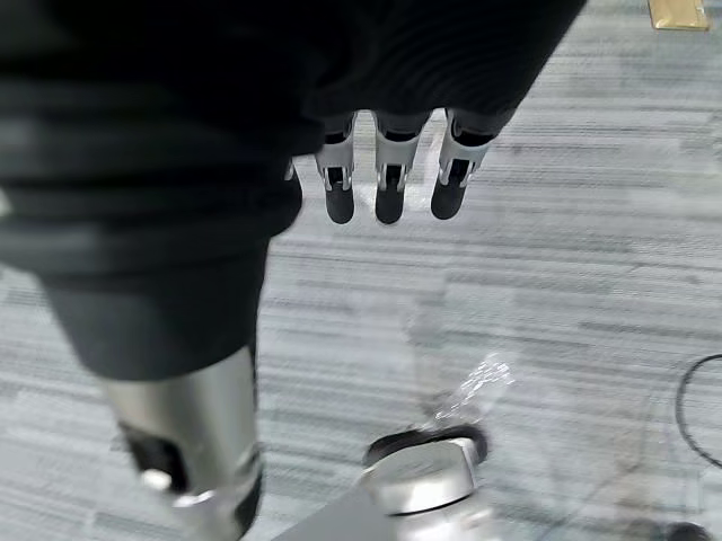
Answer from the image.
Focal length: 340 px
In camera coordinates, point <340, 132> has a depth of 5.1 in.
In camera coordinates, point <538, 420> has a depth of 21.7 in.
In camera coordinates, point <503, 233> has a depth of 23.9 in.
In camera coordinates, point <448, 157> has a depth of 5.6 in.
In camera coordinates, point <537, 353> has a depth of 22.4 in.
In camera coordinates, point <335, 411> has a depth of 23.5 in.
